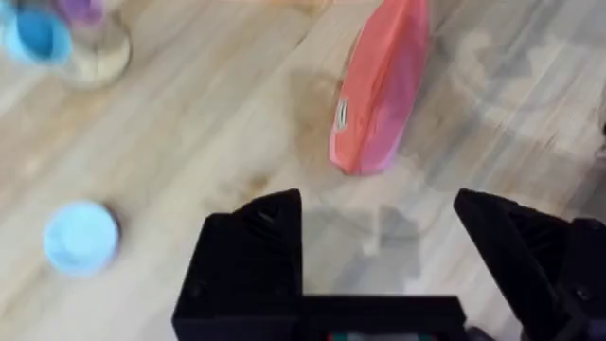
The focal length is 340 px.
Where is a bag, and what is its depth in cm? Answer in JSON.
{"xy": [382, 83], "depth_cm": 35.0}
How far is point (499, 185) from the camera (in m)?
0.425
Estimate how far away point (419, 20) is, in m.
0.373
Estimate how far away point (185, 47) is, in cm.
45.6
